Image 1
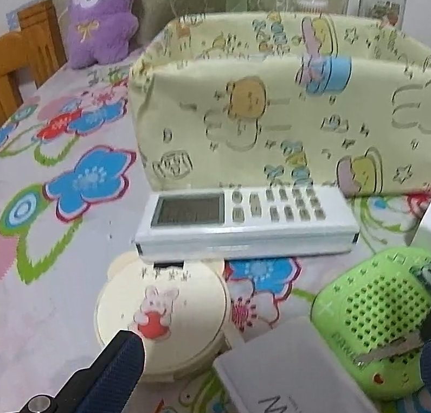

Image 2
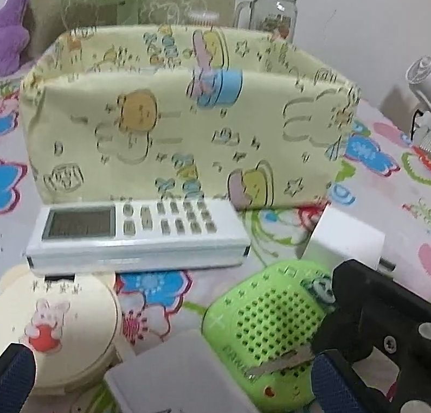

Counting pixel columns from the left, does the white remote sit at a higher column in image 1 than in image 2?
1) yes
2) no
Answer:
1) yes
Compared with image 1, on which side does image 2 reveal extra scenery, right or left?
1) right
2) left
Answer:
1) right
